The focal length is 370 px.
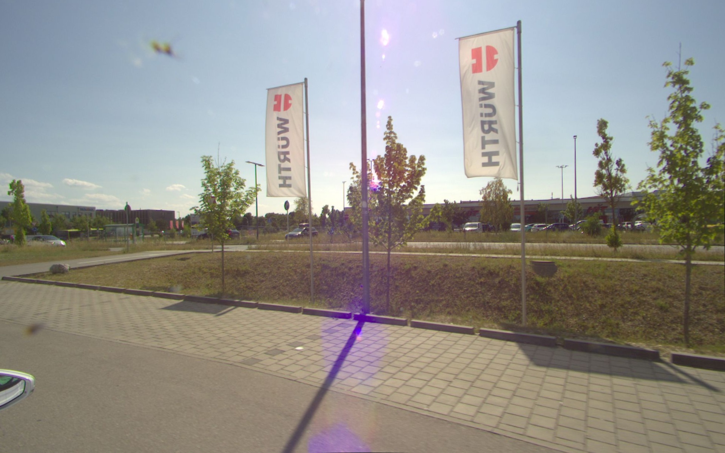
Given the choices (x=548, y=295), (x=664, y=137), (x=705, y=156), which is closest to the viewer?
(x=705, y=156)

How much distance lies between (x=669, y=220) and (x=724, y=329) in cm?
292

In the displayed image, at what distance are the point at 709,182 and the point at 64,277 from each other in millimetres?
17998

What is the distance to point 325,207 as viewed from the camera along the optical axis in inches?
2501

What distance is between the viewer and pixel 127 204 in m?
22.2

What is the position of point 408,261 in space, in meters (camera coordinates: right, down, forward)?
(1.74, 1.04, 14.26)

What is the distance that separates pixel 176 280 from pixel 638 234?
3494 cm

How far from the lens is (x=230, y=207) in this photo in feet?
48.0

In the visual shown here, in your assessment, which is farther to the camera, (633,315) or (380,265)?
(380,265)

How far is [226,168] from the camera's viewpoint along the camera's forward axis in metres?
13.2

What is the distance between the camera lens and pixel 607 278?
10923mm

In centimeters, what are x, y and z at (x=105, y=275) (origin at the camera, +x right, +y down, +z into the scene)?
(-882, 137, 1269)

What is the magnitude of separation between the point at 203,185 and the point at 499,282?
36.1 feet

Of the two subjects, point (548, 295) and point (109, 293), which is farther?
point (548, 295)

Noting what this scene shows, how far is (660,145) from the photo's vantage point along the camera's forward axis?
7.60m

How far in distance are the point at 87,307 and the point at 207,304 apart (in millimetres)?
2446

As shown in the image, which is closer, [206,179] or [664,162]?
[664,162]

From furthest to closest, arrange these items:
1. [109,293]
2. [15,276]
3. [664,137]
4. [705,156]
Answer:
[15,276], [109,293], [664,137], [705,156]

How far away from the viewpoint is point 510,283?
11.6 meters

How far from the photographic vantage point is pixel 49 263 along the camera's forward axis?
53.9ft

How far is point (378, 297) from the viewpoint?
42.9ft

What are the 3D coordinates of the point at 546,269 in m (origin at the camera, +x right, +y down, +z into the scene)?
(5.74, 1.08, 11.62)

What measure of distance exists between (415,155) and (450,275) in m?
4.64
